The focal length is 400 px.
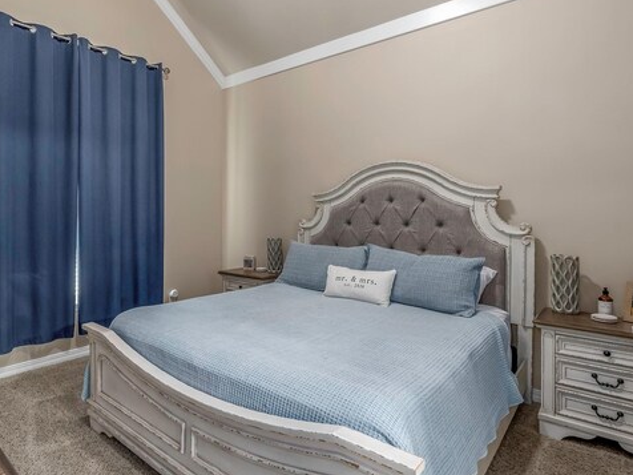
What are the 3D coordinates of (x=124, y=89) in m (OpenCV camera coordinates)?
(-1.57, -1.21, 3.14)

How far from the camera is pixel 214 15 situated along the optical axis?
3.49 m

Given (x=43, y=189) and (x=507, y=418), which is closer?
(x=507, y=418)

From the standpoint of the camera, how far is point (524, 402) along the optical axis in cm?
257

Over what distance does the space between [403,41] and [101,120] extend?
2366mm

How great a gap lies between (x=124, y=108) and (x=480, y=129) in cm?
269

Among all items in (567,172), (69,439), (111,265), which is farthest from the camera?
(111,265)

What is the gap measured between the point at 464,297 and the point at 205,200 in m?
2.62

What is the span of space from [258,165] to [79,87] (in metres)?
1.66

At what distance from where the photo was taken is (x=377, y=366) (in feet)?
4.76

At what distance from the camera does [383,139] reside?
124 inches

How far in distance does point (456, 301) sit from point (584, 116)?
1282 mm

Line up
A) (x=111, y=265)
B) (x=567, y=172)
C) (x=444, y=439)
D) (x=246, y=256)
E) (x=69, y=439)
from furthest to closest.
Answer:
(x=246, y=256) > (x=111, y=265) > (x=567, y=172) > (x=69, y=439) > (x=444, y=439)

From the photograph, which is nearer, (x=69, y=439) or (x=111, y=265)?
(x=69, y=439)

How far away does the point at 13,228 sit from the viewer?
251 cm

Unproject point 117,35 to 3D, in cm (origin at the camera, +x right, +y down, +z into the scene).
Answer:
(-163, -166, 313)

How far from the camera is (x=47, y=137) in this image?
2.65 meters

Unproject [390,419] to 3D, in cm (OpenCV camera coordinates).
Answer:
(20, 50, 115)

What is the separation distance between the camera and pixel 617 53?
2.34 meters

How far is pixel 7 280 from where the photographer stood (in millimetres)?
2468

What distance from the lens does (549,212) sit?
2.55 meters

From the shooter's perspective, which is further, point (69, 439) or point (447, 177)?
point (447, 177)

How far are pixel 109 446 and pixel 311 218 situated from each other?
220cm
